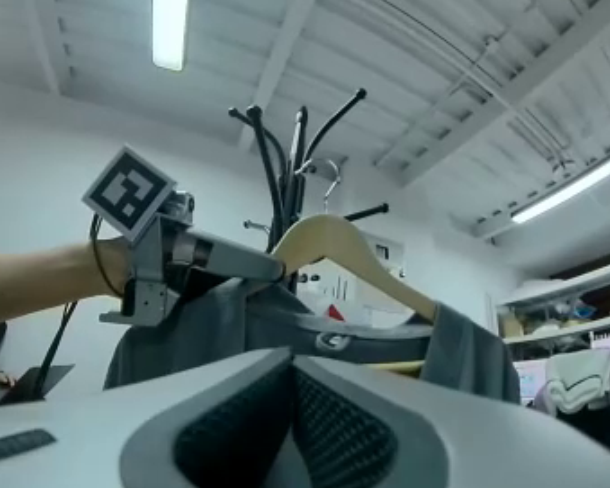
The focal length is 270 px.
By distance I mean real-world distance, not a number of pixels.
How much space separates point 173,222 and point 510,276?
394.6cm

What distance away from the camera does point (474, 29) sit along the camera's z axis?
115.9cm

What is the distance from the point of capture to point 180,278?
239mm

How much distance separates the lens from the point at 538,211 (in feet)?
6.460

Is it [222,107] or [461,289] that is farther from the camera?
[461,289]

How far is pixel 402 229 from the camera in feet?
7.216

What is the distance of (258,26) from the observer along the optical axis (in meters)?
1.318

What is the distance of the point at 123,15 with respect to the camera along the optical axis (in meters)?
1.187

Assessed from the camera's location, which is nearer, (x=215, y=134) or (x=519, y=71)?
(x=519, y=71)

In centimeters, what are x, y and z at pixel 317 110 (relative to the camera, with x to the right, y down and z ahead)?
(10.2, -100.7, 190.9)

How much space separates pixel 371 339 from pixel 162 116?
2.389m

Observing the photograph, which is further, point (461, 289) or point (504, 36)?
point (461, 289)

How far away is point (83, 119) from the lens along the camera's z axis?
164.1cm

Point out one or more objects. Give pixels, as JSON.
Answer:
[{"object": "hanger", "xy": [349, 245]}]

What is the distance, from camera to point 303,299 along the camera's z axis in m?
1.282

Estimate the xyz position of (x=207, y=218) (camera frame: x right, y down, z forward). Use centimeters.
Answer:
(-67.8, -17.1, 181.4)

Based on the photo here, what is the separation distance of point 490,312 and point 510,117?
2.040 m

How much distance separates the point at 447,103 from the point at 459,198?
132.6 cm
